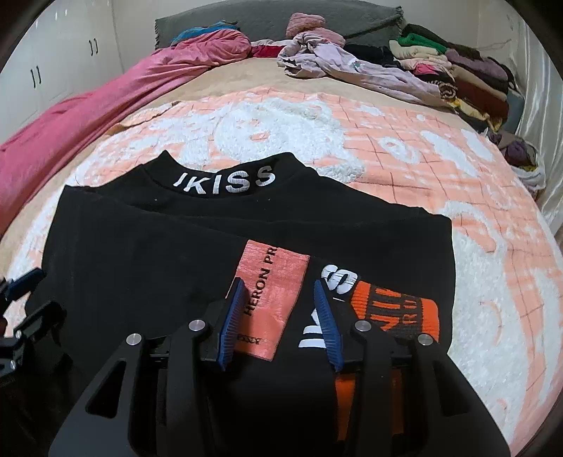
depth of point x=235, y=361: 9 centimetres.
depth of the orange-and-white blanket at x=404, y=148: 25 centimetres.
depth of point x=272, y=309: 11 centimetres.
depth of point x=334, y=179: 18 centimetres.
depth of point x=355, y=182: 19 centimetres.
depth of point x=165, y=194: 17 centimetres.
